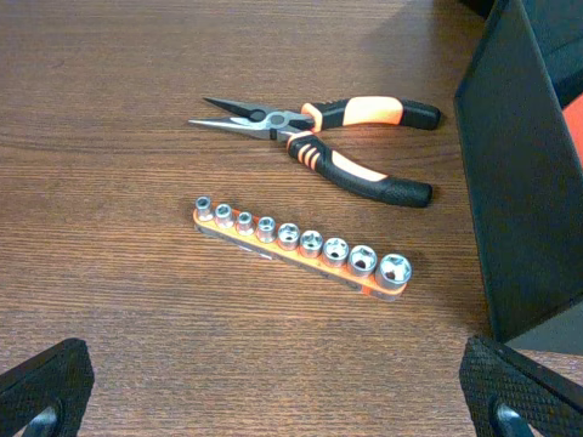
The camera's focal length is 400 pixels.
If the pliers at (262,121) stays put, does the box at (573,240) need a nudge closer to the camera or farther from the camera to meet it?
farther
Left or right: which way does the pliers at (262,121) travel to reach the box at (573,240) in this shot?
right
The pliers at (262,121) remains still. In the picture, must the box at (573,240) travel down or up to get to it?
up
